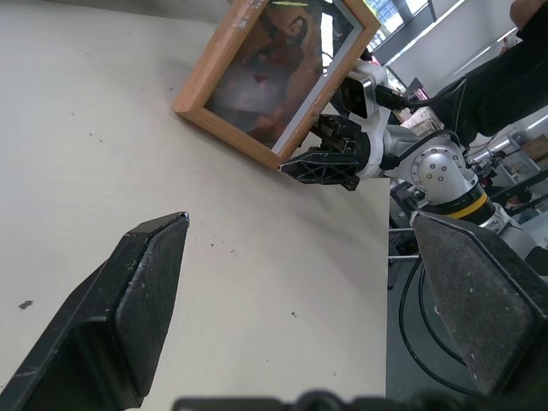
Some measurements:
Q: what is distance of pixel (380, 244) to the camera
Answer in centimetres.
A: Approximately 42.1 cm.
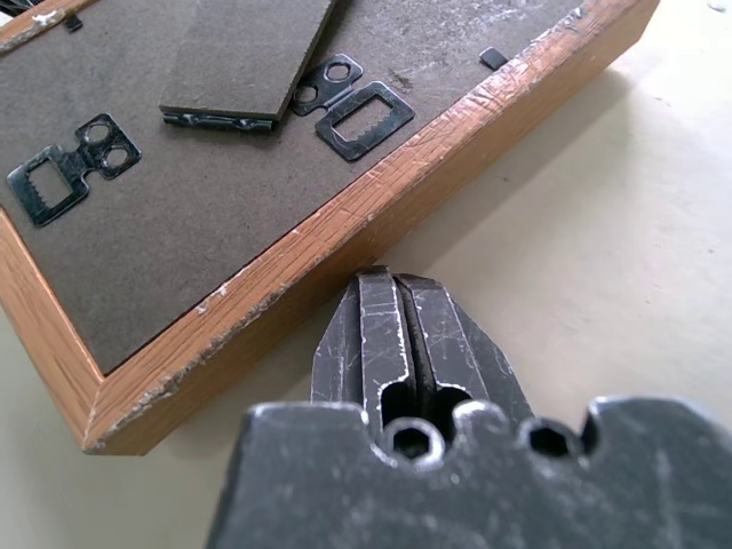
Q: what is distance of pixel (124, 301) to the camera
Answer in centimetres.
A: Approximately 9.2 cm.
